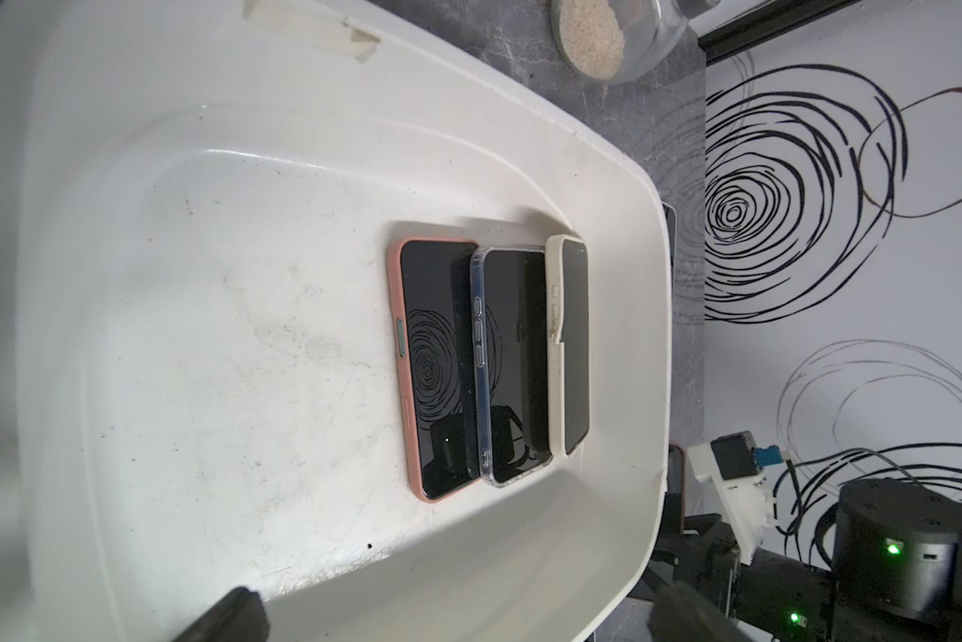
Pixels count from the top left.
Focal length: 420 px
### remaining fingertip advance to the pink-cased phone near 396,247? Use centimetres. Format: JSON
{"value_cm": 17.2}

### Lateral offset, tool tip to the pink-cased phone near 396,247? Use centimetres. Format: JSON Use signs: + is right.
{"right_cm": -3.3}

